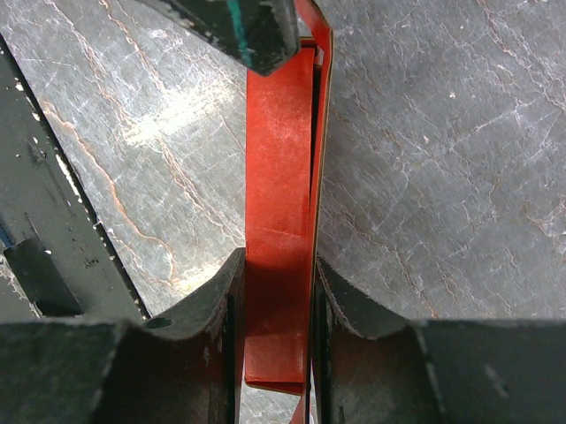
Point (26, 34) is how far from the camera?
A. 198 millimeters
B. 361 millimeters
A. 198 millimeters
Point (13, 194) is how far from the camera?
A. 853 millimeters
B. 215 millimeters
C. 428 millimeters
B. 215 millimeters
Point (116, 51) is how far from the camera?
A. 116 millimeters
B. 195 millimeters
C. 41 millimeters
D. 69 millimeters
B. 195 millimeters
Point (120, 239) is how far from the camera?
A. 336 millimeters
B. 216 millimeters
B. 216 millimeters
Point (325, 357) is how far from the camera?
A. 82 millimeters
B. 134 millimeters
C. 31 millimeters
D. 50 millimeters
A. 82 millimeters
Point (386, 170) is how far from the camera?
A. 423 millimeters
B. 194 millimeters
B. 194 millimeters
